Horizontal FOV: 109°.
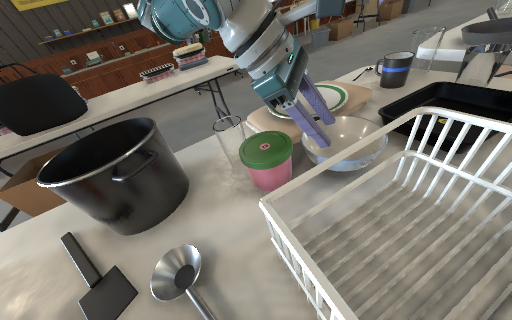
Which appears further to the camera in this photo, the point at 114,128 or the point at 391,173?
the point at 114,128

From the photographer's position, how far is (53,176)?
35.0cm

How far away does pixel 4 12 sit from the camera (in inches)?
143.98

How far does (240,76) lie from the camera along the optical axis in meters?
3.948

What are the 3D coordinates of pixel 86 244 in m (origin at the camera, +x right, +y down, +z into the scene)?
(-0.370, 0.184, 0.399)

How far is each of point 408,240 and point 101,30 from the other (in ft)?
21.431

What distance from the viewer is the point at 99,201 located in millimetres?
317

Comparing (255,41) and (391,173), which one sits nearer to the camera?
(255,41)

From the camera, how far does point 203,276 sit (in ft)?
0.964

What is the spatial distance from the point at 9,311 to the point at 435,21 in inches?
245.65

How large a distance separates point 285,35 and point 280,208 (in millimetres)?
280

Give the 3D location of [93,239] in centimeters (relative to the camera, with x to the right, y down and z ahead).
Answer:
(-36.0, 17.6, 40.5)

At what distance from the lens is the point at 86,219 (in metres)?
0.460

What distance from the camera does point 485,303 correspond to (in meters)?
0.205

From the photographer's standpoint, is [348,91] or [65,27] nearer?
[348,91]

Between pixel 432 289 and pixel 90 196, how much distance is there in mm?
510

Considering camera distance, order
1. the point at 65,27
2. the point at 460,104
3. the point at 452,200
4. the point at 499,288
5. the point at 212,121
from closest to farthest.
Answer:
the point at 499,288
the point at 452,200
the point at 460,104
the point at 212,121
the point at 65,27

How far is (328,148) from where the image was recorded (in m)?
0.450

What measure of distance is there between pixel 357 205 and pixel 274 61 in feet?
0.898

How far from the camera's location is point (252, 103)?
2681 millimetres

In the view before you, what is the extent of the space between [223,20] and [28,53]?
670.3 centimetres

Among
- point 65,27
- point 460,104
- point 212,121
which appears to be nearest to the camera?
point 460,104

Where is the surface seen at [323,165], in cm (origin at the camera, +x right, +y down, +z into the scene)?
(7.6, 0.6, 20.7)
